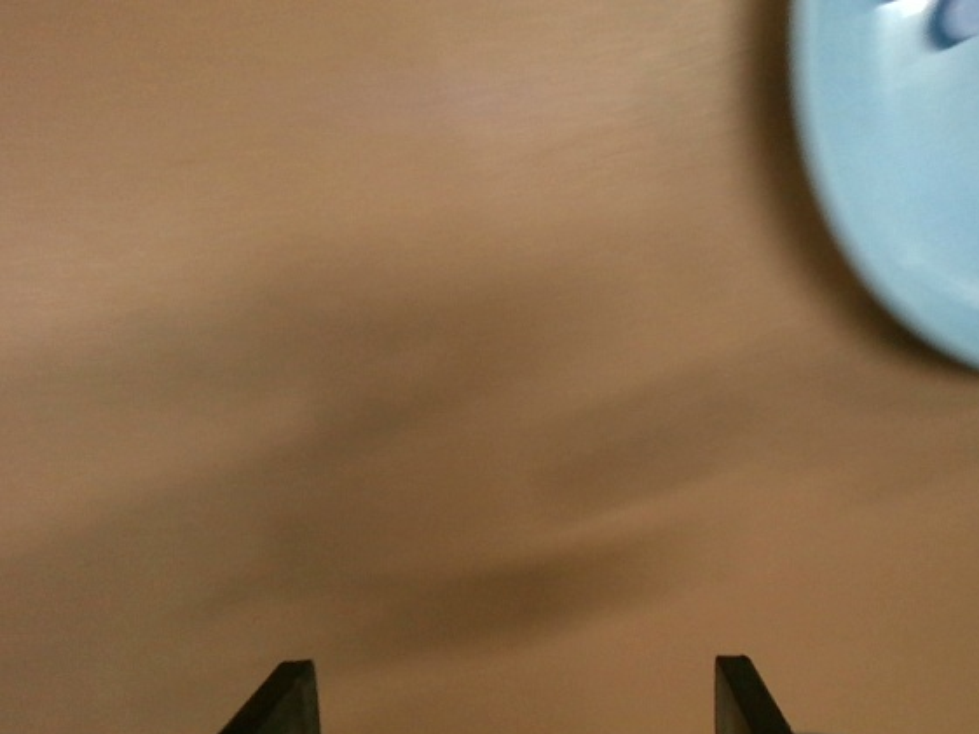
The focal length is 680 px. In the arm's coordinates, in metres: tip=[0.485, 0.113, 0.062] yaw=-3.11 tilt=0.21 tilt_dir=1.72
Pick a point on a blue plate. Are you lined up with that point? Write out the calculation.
Blue plate: at (948, 152)
Going straight down, the gripper lands at: (522, 531)
Offset right in the picture ≈ 0.124 m
Offset up in the picture ≈ 0.120 m
Picture right, in the arm's axes = (cos(yaw), sin(yaw)) = (cos(-3.11), sin(-3.11)) = (-1.000, -0.032)
Picture up, in the arm's axes = (-sin(yaw), cos(yaw)) = (0.032, -1.000)
Move = offset right · picture right + offset up · picture up = 0.124 · (-1.000, -0.032) + 0.120 · (0.032, -1.000) = (-0.120, -0.124) m
Goal = tip + move = (0.485, 0.113) + (-0.120, -0.124) = (0.365, -0.011) m
Distance to move = √((-0.120)² + (-0.124)²) = 0.173 m
Lined up (within 0.02 m)? 0.173 ≥ 0.02, so no
